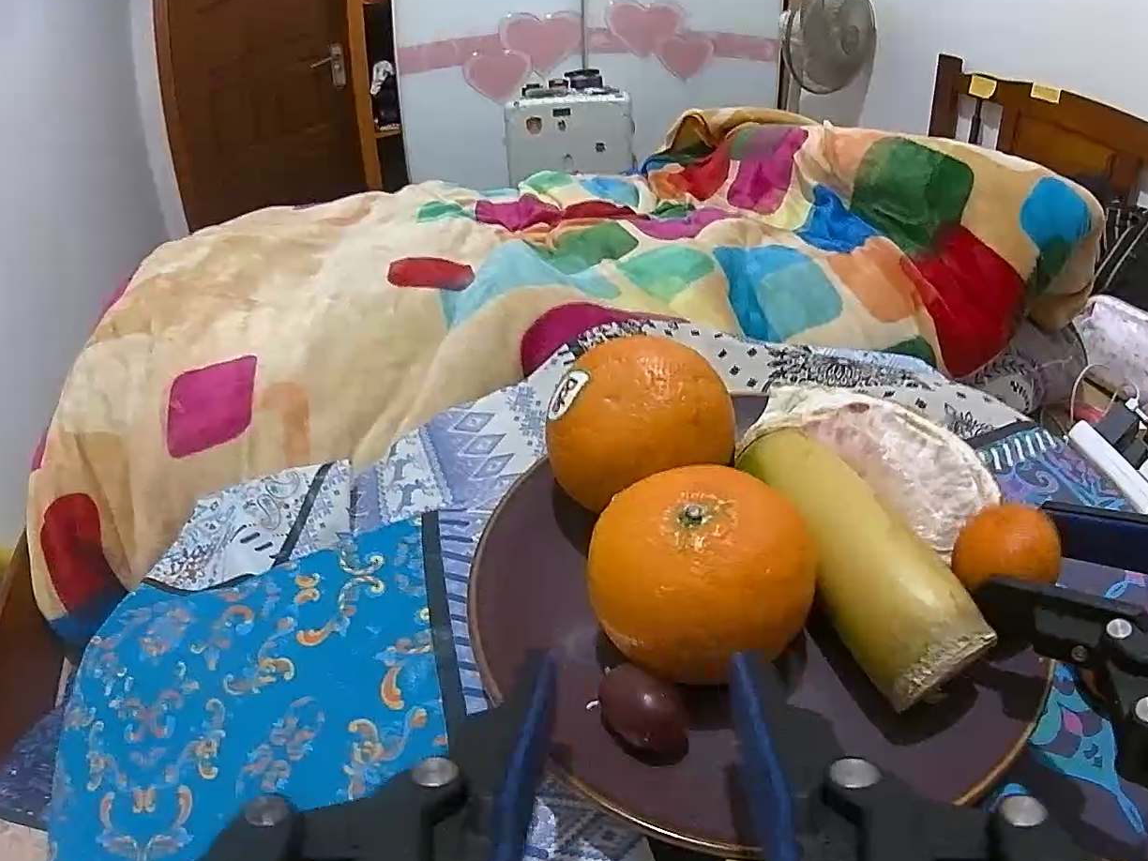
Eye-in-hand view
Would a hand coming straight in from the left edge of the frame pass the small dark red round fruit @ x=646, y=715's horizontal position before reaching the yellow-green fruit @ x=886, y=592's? yes
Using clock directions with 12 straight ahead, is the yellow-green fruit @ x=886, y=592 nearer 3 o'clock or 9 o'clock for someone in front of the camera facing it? 9 o'clock
